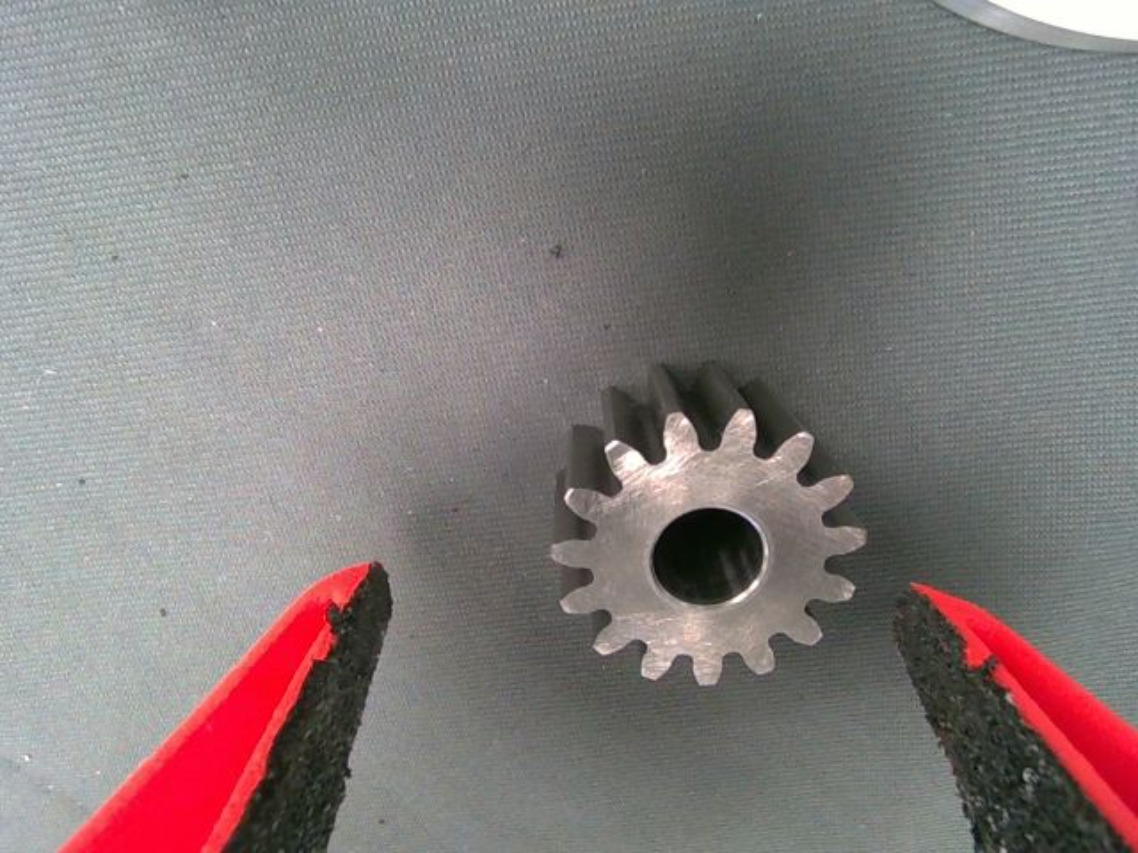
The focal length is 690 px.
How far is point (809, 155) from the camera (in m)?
0.096
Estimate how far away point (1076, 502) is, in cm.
11.9
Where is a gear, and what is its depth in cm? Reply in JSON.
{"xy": [705, 546], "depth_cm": 10.6}
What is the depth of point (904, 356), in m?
0.108
